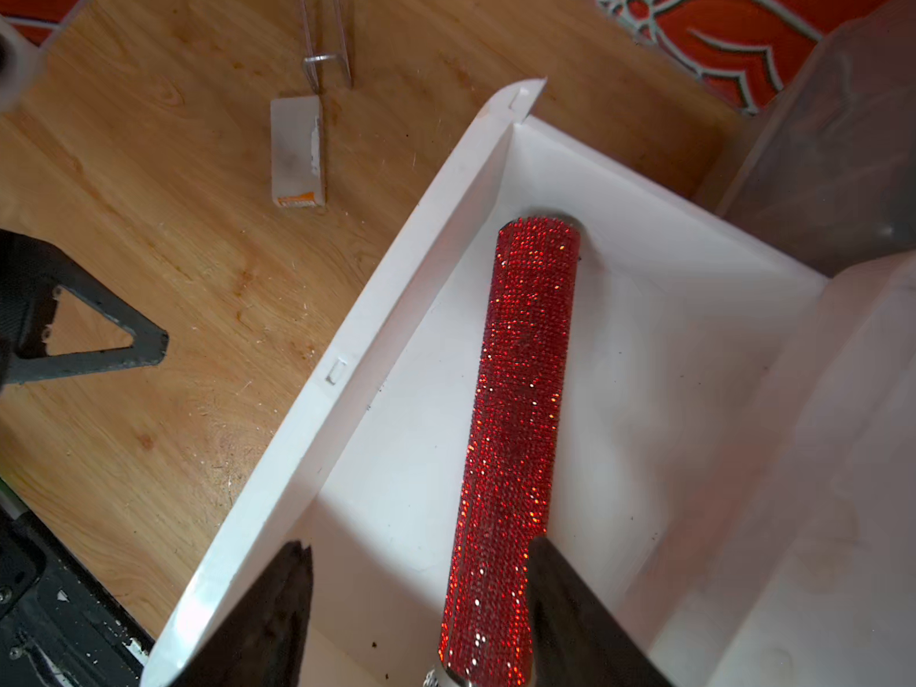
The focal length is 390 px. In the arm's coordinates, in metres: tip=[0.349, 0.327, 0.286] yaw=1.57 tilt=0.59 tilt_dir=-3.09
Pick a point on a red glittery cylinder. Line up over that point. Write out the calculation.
Red glittery cylinder: at (514, 430)
Spot straight below the gripper: (427, 470)
Gap right in the image ≈ 0.037 m
Gap up in the image ≈ 0.025 m
Image right, in the arm's axes = (cos(yaw), sin(yaw)) = (cos(1.57), sin(1.57)) = (0.001, 1.000)
Image up, in the arm's axes = (-sin(yaw), cos(yaw)) = (-1.000, 0.001)
Move = gap right · image right + gap up · image up = 0.037 · (0.001, 1.000) + 0.025 · (-1.000, 0.001) = (-0.025, 0.037) m
Goal = tip + move = (0.349, 0.327) + (-0.025, 0.037) = (0.324, 0.364) m
Distance to move = √((-0.025)² + 0.037²) = 0.045 m
Lined up before moving (within 0.02 m)? 0.045 ≥ 0.02, so no
